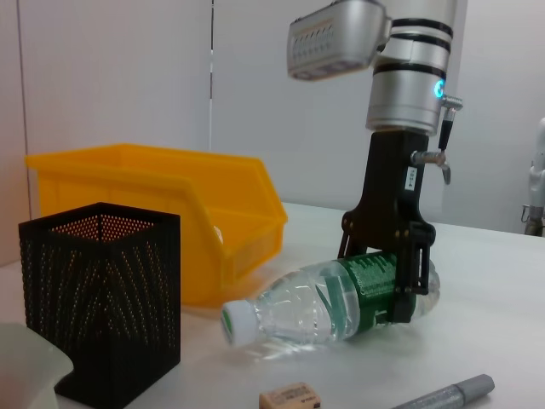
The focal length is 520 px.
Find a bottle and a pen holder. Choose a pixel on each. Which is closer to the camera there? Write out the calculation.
Bottle: at (298, 311), depth ≈ 37.6 cm
Pen holder: at (103, 298), depth ≈ 30.3 cm
Depths: 30.3 < 37.6
Answer: pen holder
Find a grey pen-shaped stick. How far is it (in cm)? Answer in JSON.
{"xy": [447, 396], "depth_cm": 33.2}
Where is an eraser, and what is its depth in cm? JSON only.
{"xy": [289, 396], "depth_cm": 32.5}
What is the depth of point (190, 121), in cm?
86.4
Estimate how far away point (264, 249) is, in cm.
51.1
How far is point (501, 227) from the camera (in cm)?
244.2
